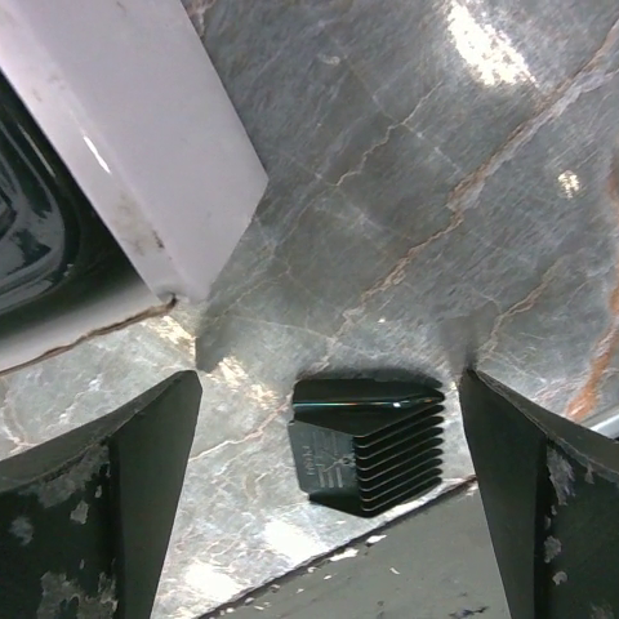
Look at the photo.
Input: To grasp the black ribbed plastic guard comb, what opening width is needed, in millimetres? Roughly is fine. Number only.
Output: 47
Input: Find the distance between the black ribbed plastic guard comb and the camera. (in millimetres) Roughly is fine. Number only.
Output: 146
